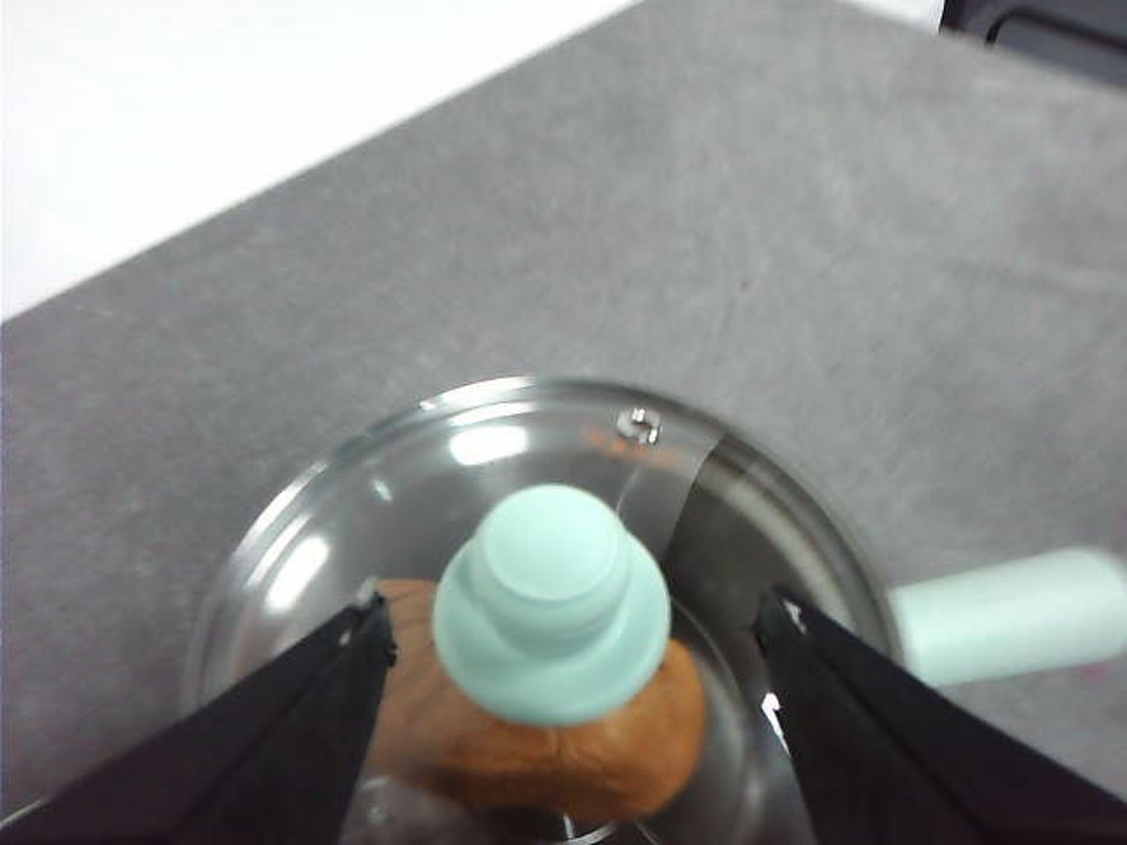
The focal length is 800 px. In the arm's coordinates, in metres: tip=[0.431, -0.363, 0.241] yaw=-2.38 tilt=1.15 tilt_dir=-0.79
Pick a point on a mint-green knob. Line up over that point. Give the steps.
Mint-green knob: pixel (553, 599)
Where the gripper would land: (597, 828)
Gap right in the image ≈ -0.006 m
Gap up in the image ≈ 0.015 m
Image right, in the arm's axes = (cos(yaw), sin(yaw)) = (cos(-2.38), sin(-2.38)) = (-0.724, -0.690)
Image up, in the arm's axes = (-sin(yaw), cos(yaw)) = (0.690, -0.724)
Move = gap right * image right + gap up * image up = -0.006 * (-0.724, -0.690) + 0.015 * (0.690, -0.724) = (0.015, -0.007) m
Goal = tip + move = (0.431, -0.363) + (0.015, -0.007) = (0.446, -0.370) m
Distance to move = sqrt(0.015^2 + (-0.007)^2) = 0.017 m
Already lined up (within 0.02 m)? 0.017 < 0.02, so yes
